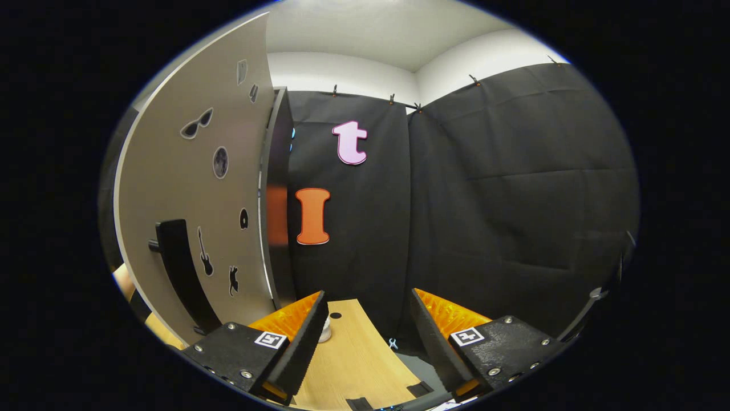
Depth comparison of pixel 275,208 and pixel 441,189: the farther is pixel 441,189.
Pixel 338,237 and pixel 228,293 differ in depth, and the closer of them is pixel 228,293.
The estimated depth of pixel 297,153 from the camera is 695 millimeters.
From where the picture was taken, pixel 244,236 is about 250 millimeters away.
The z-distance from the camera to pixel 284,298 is 406 millimeters.
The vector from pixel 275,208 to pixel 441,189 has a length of 647 millimeters.
